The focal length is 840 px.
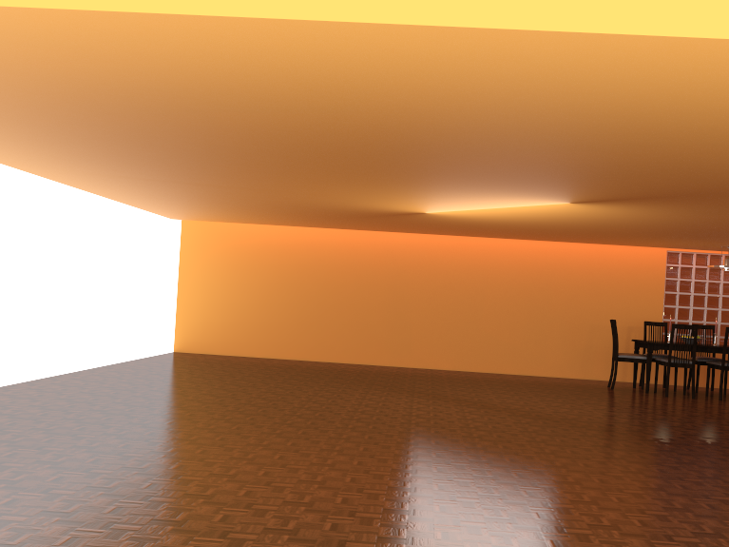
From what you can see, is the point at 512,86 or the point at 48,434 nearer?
the point at 512,86

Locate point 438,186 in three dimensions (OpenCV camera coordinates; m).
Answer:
(0.54, -0.63, 6.17)

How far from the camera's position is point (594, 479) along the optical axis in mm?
4340

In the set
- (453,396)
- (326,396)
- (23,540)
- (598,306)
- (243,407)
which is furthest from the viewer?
(598,306)

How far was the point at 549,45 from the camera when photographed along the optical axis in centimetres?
271

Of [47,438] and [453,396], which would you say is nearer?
[47,438]

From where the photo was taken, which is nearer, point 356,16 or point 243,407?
point 356,16

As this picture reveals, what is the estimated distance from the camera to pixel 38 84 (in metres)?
3.74

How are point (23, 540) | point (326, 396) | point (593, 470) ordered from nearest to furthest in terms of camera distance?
point (23, 540)
point (593, 470)
point (326, 396)

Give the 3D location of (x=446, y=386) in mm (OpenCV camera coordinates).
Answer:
(854, 1181, 8746)

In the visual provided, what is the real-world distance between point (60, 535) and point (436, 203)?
4.85 metres

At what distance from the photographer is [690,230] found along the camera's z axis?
8.10 m

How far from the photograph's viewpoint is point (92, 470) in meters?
3.89

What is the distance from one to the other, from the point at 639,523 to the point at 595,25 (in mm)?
2067

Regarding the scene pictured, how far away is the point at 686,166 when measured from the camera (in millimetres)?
4672

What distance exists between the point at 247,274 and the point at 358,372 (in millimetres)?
2282

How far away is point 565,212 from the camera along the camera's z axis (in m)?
7.27

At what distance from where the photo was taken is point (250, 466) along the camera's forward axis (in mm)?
4174

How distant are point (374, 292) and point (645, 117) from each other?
24.7 feet

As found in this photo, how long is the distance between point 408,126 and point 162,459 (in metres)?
2.06

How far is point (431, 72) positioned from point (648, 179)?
8.47 feet

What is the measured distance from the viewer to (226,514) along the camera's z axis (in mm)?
3260

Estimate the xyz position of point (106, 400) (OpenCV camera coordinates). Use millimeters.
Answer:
(-1888, 935, 6190)
